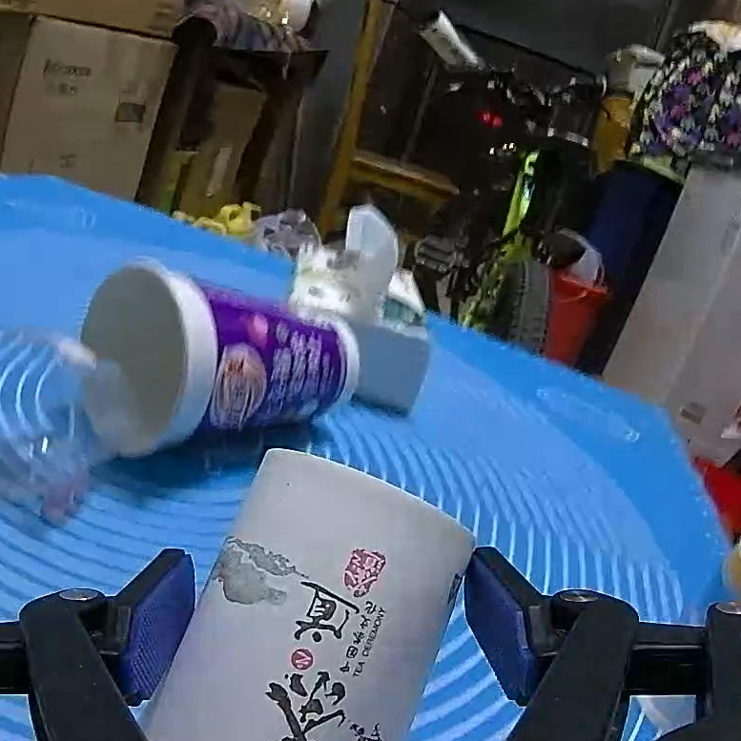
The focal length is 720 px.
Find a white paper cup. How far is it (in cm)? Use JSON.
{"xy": [310, 646], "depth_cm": 11.2}
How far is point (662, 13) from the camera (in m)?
2.495
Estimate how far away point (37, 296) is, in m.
0.410
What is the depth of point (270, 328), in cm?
30.8
